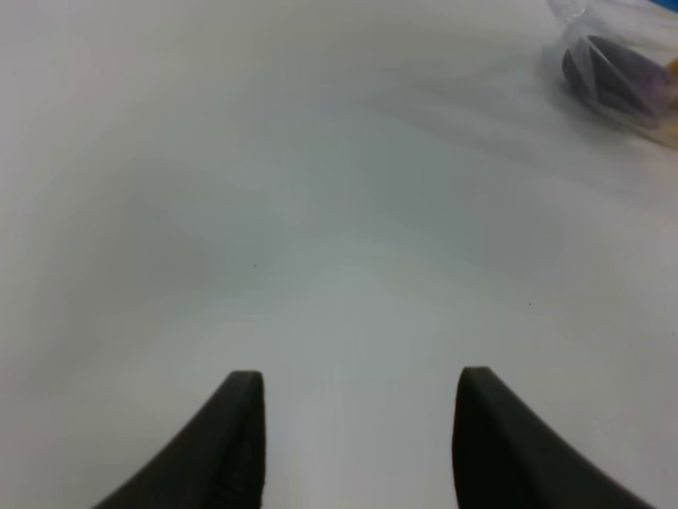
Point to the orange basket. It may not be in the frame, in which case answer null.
null
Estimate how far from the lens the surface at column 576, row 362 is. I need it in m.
about 0.365 meters
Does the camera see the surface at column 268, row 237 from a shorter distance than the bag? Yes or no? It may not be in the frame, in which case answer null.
yes
